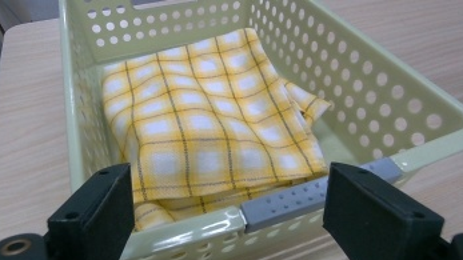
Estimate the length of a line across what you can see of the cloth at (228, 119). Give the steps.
Physical size ≈ 16.3 cm
Endpoints: (121, 148), (315, 96)
Size in the image = √((315 − 121)² + (148 − 96)²) = 201 px
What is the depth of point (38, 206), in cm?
21.7
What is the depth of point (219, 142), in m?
0.192
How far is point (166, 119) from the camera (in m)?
0.195
